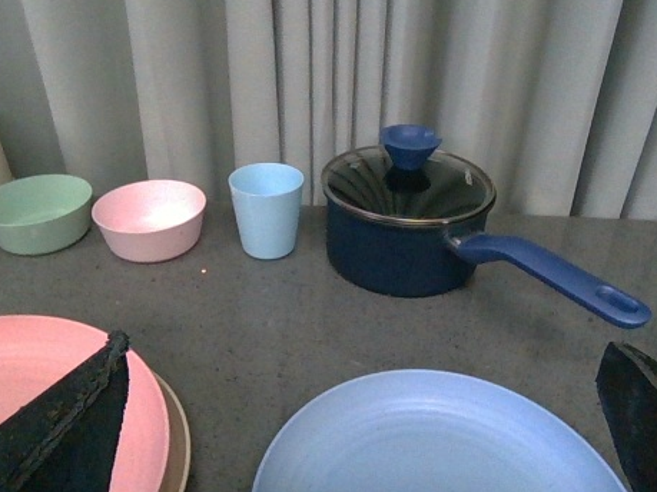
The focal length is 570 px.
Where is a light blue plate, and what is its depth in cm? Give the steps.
Pixel: (407, 468)
Endpoints: (259, 469), (610, 469)
Apparent span = 610 - 259 = 351 px
Actual span ~ 22.0 cm
Distance = focal length * actual span / apparent span = 570 * 22.0 / 351 = 35.7 cm
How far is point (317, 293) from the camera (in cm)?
56.7
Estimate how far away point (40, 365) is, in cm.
43.7
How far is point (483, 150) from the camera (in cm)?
69.3
